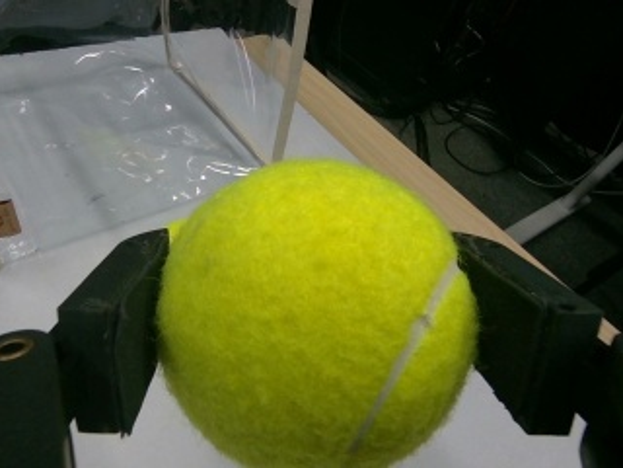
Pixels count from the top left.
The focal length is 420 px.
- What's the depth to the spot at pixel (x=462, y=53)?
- 181.3 centimetres or so.
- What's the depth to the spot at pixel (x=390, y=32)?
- 155.1 centimetres or so.
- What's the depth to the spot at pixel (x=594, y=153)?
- 172.9 centimetres or so.
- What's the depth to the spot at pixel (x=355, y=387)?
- 6.7 centimetres or so.
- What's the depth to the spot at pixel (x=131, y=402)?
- 7.1 centimetres or so.
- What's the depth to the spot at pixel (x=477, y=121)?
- 182.3 centimetres or so.
